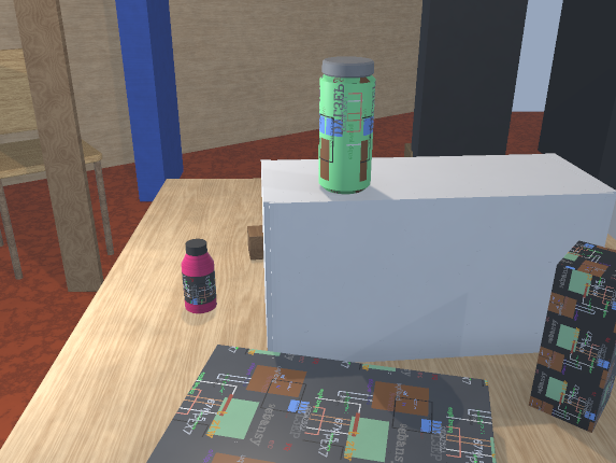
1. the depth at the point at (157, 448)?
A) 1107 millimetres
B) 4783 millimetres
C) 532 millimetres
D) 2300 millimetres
C) 532 millimetres
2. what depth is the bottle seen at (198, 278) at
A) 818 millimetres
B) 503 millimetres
A) 818 millimetres
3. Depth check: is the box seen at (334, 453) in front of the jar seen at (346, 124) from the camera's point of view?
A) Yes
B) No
A) Yes
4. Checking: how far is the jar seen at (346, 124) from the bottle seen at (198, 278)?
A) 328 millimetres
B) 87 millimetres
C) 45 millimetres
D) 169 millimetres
A) 328 millimetres
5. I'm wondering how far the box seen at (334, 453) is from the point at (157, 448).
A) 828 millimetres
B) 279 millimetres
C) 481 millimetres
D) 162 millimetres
D) 162 millimetres
